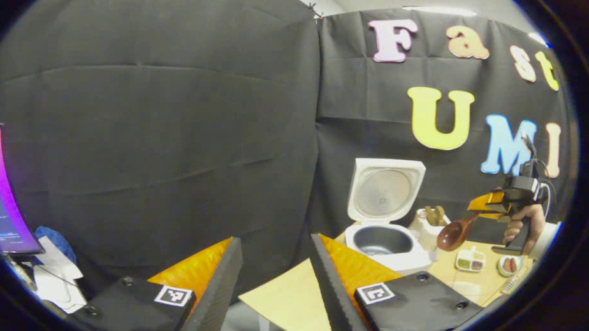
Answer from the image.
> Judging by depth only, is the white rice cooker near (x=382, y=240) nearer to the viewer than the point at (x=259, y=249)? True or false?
true
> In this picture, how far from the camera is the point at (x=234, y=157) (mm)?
Looks like 806 mm.
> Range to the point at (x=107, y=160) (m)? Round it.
It's 0.42 m away.
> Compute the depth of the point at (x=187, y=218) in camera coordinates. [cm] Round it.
It's roughly 68 cm from the lens.
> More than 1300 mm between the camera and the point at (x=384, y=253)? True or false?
false
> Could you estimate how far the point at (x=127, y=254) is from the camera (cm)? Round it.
Around 49 cm.
